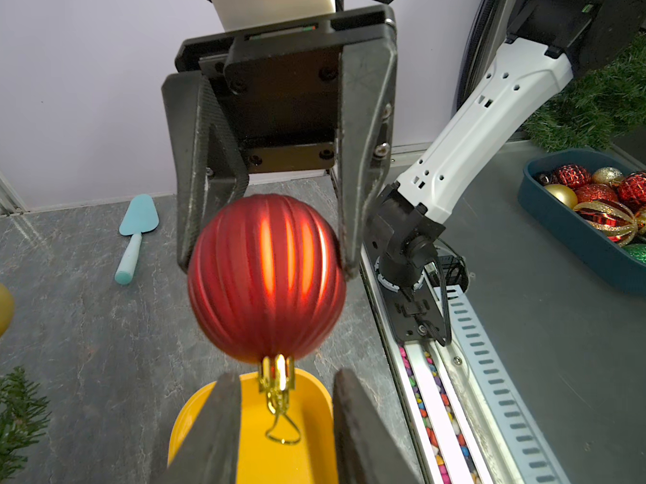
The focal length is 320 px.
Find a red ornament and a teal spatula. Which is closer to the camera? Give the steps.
Red ornament: pixel (264, 279), depth ~ 8.7 cm
Teal spatula: pixel (140, 219), depth ~ 61.9 cm
Depths: 8.7 < 61.9
Closer: red ornament
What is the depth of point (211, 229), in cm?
10.1
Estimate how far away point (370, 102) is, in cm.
10.6
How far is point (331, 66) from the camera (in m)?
0.12
